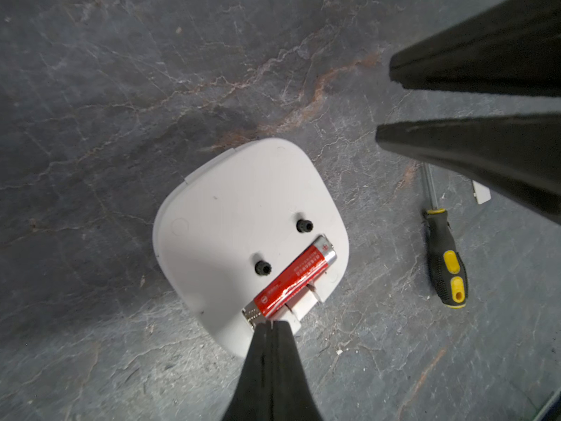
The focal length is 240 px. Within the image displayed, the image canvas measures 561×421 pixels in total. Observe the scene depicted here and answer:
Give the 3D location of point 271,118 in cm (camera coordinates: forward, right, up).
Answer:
(15.8, -0.6, 5.9)

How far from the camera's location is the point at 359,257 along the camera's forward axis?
0.638ft

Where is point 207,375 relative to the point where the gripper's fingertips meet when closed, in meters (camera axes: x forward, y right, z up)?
(0.044, -0.039, -0.044)

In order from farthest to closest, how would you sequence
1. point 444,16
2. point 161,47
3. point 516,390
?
point 516,390, point 444,16, point 161,47

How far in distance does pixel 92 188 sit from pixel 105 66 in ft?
0.20

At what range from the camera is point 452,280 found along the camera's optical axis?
215 mm

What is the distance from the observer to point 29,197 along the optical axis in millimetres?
102

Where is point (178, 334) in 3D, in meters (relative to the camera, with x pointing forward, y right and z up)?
(0.132, -0.058, -0.066)

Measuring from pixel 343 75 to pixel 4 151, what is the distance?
0.21 m

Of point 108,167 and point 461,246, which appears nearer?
point 108,167

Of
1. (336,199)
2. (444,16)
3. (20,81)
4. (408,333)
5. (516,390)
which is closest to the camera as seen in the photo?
(20,81)

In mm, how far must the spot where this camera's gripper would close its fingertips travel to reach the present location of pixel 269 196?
54

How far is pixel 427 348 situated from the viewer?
0.23m

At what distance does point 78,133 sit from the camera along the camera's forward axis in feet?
0.36

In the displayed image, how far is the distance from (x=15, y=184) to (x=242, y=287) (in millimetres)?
112

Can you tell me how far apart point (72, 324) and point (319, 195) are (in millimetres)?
133

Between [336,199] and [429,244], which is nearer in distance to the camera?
[336,199]

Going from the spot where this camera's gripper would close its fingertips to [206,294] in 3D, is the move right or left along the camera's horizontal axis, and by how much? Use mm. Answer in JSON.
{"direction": "left", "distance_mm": 24}

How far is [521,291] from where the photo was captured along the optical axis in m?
0.32

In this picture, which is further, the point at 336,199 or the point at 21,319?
the point at 336,199

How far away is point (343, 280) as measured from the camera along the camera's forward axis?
0.19 meters

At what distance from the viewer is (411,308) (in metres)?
0.22

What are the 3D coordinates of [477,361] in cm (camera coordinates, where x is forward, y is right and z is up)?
(27.3, 21.4, -15.5)

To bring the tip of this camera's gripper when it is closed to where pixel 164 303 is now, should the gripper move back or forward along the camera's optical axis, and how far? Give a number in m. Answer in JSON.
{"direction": "forward", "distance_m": 0.033}

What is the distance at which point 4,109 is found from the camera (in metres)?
0.10

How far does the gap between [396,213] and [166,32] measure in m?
0.21

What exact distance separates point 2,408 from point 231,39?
0.21 meters
